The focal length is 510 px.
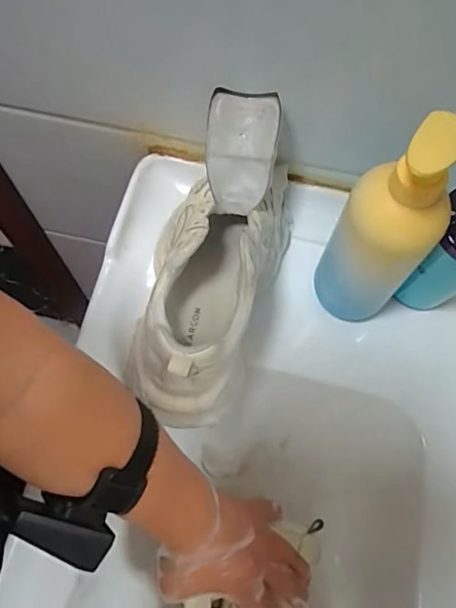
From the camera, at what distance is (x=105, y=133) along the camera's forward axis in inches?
20.94

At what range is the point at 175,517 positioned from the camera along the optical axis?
14.90 inches

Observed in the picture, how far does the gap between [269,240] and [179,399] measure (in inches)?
6.57

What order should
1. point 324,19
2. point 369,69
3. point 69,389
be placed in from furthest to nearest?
point 369,69 → point 324,19 → point 69,389

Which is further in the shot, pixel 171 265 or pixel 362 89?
pixel 362 89

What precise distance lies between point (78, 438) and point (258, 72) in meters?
0.36

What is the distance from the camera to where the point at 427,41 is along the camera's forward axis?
1.441 feet

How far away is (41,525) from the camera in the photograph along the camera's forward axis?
0.34 meters

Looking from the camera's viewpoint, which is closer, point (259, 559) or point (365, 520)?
point (259, 559)

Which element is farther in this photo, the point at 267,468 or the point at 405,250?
the point at 267,468

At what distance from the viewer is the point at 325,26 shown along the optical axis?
427 mm

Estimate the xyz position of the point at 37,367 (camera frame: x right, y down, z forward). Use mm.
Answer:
(-101, 33, 273)

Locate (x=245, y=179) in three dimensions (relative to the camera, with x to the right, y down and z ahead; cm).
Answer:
(1.6, -11.2, 45.2)

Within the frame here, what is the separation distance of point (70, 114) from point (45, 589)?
434 millimetres

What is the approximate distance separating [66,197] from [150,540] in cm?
43.7

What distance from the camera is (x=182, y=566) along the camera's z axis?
1.315 ft

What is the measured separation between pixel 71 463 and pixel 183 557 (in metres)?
0.14

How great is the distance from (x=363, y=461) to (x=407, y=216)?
264 mm

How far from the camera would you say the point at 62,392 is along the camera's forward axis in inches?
11.35

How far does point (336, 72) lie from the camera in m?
0.47

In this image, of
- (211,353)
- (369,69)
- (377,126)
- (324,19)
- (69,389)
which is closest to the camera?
(69,389)

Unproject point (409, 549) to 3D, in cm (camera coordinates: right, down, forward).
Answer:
(16.6, 22.4, 47.7)

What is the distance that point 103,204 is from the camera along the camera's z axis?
692mm
